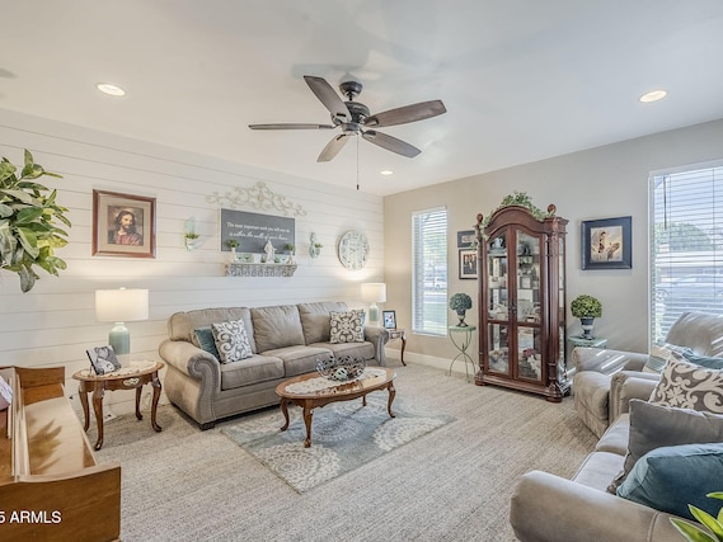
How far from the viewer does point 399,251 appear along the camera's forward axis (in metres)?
5.92

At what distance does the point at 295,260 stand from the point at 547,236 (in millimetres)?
3086

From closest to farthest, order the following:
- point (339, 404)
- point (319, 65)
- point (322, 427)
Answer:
point (319, 65), point (322, 427), point (339, 404)

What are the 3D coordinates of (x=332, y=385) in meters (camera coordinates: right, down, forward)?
(-0.23, 0.94, 3.08)

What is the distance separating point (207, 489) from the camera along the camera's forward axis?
238 cm

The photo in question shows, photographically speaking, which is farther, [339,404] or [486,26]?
[339,404]

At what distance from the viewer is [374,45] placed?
7.29 feet

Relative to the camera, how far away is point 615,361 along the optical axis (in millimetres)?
3206

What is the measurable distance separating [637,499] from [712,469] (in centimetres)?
23

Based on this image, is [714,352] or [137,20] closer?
[137,20]

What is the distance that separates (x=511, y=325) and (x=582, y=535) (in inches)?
128

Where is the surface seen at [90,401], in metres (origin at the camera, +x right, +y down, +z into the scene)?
(-2.47, 1.20, 3.53)

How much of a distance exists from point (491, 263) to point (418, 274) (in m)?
1.53

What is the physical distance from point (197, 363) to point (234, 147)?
7.32 ft

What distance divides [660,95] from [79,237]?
5.00m

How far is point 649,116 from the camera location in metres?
3.13

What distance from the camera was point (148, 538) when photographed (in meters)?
1.94

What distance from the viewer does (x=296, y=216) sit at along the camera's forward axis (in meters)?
5.06

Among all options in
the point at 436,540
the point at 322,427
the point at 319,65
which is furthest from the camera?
the point at 322,427

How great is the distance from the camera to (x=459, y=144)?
12.5 ft

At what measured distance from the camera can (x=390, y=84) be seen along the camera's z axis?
266 cm

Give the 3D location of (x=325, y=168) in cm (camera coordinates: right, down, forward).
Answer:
(-44, -128, 467)

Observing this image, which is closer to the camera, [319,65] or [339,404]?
[319,65]
